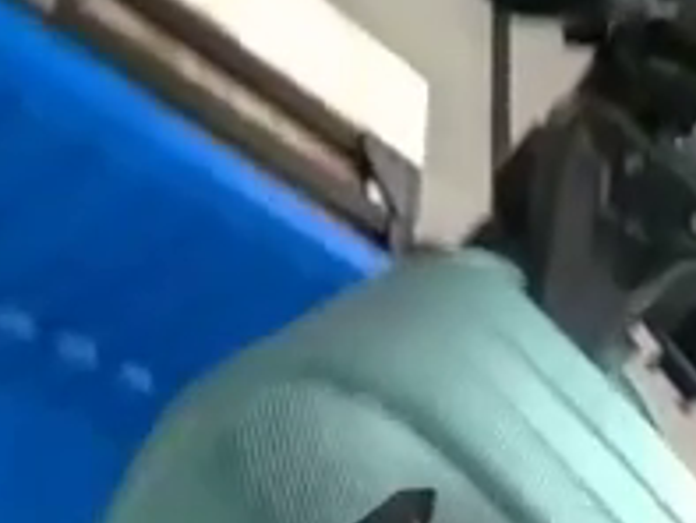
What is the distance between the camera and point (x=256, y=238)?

Approx. 481 mm

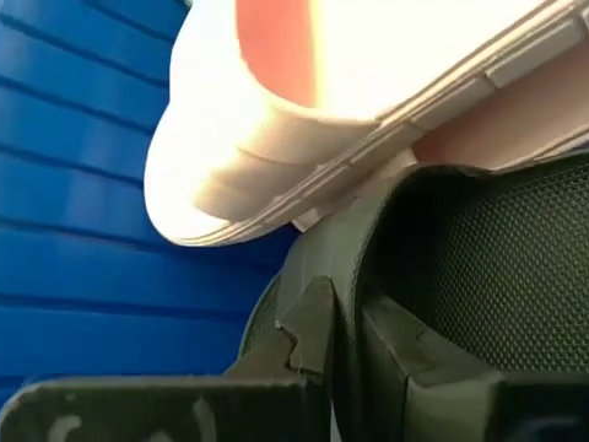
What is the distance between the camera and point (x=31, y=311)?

Approx. 160 mm

